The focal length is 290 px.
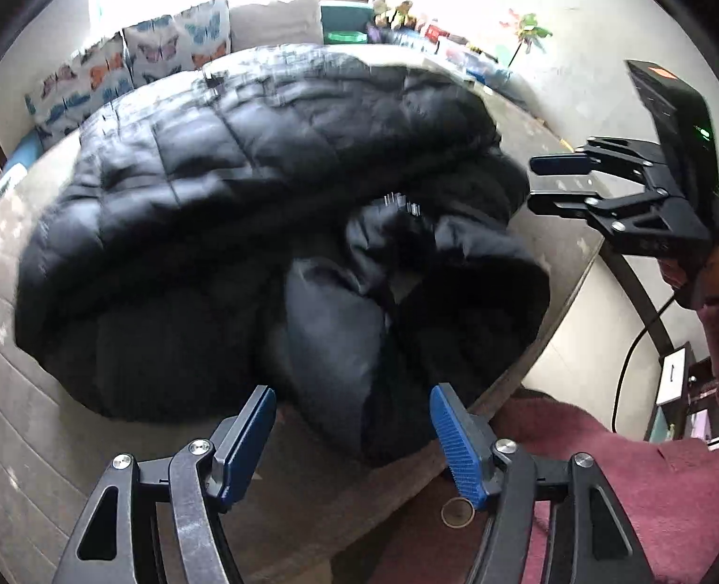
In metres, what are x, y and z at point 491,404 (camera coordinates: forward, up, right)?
(0.184, -0.080, 0.096)

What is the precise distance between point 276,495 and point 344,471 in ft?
0.143

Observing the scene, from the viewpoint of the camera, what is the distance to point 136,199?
117 millimetres

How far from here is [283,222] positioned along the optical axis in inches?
6.14

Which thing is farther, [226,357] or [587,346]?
[587,346]

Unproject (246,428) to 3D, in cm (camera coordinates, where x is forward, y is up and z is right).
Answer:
(8.0, -4.3, -3.6)

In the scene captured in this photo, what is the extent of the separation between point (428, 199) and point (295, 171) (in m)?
0.090

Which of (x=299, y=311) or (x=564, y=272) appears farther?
(x=564, y=272)

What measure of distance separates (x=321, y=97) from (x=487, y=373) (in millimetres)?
224

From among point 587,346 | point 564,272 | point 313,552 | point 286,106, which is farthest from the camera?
point 587,346

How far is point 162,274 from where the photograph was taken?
13.3 cm

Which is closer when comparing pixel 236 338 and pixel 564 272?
pixel 236 338

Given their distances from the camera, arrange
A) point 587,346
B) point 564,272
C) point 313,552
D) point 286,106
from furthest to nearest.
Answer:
1. point 587,346
2. point 564,272
3. point 286,106
4. point 313,552

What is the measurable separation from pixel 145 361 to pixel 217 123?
15.6 centimetres

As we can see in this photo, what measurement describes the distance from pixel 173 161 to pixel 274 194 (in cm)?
7.0

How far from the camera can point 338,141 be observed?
0.159m

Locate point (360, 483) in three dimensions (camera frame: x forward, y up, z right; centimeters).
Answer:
(14.4, -11.2, 0.1)

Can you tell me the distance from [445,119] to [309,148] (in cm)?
11.4

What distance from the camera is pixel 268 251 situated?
160mm

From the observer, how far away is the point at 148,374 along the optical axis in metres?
0.126

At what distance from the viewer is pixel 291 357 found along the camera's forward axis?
128 millimetres

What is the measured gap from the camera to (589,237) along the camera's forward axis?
31.2 cm

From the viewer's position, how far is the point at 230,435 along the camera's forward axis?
0.075m
